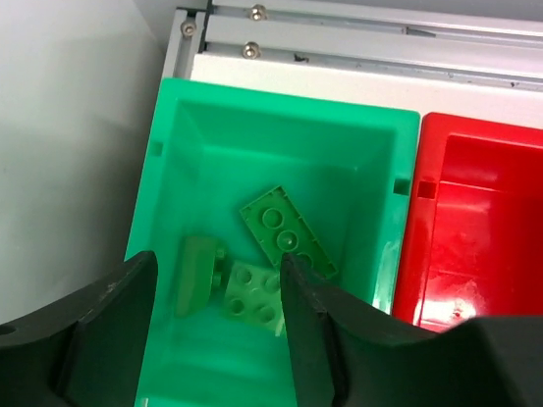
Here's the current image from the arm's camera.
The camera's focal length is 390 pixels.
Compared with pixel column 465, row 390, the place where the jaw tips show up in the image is higher.
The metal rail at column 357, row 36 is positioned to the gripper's right.
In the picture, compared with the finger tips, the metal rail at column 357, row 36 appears higher.
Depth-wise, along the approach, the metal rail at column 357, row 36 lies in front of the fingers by 19.0 centimetres.
